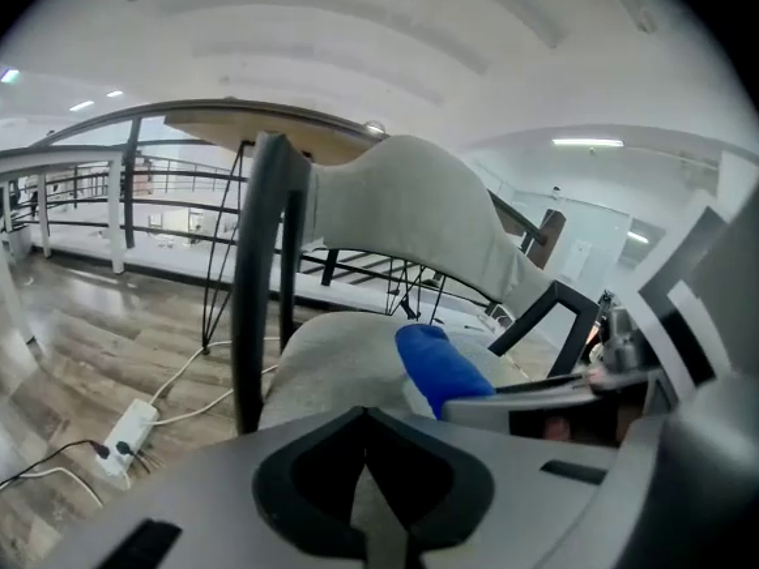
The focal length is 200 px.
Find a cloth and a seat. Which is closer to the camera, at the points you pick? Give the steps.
Cloth: at (442, 366), depth ≈ 14.1 cm
Seat: at (331, 353), depth ≈ 21.8 cm
Comparison: 14.1 < 21.8
Closer: cloth
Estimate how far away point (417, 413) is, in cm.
17.0
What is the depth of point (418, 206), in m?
0.361
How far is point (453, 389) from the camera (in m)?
0.126
